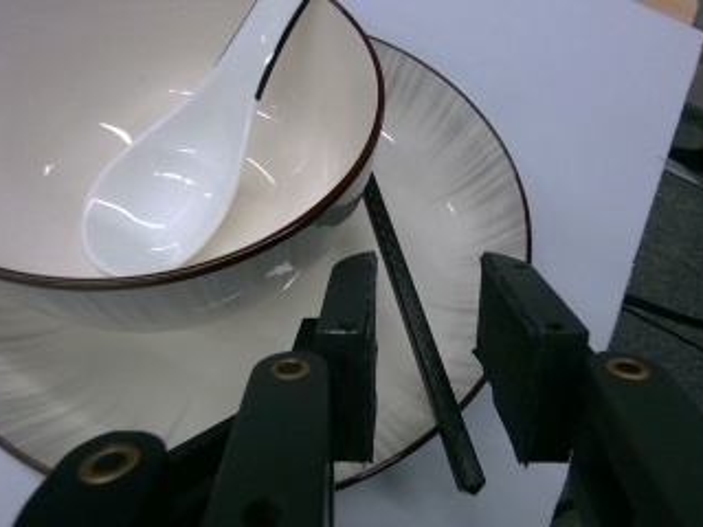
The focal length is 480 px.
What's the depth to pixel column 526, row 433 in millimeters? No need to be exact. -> 74 mm.
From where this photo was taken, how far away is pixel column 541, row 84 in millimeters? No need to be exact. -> 230 mm.
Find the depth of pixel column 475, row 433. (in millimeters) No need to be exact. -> 146 mm.
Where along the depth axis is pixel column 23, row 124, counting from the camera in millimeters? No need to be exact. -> 144 mm.
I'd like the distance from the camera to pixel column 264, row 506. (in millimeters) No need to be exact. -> 47 mm.
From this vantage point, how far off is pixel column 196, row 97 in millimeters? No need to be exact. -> 147 mm.
